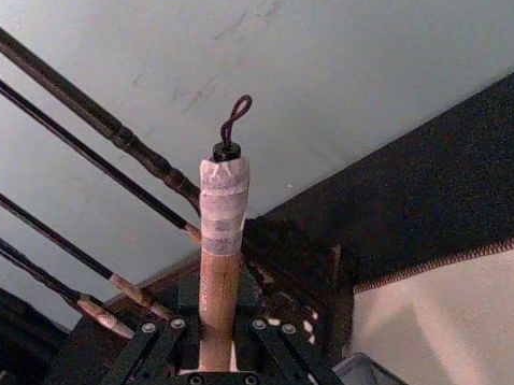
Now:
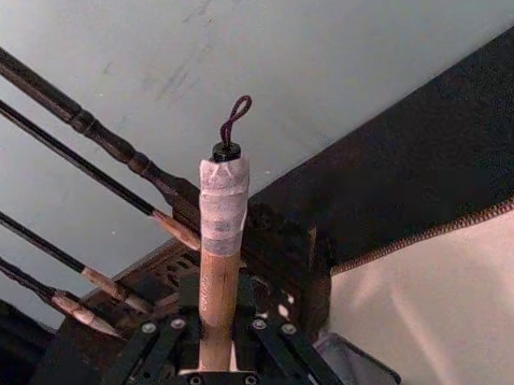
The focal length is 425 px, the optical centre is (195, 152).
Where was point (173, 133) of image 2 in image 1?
[199, 145]
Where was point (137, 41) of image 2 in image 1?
[168, 55]
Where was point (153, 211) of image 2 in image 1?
[185, 225]
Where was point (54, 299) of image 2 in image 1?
[79, 303]
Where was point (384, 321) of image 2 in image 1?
[408, 341]
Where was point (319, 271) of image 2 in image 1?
[343, 288]
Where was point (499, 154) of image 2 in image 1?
out of view
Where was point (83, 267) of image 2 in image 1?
[110, 273]
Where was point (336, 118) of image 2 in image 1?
[361, 137]
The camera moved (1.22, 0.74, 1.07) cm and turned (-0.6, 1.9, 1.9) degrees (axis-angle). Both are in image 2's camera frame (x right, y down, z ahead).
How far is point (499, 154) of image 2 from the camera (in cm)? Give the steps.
Same point in image 1: out of view, so can't triangulate
Depth ~ 24.4 cm
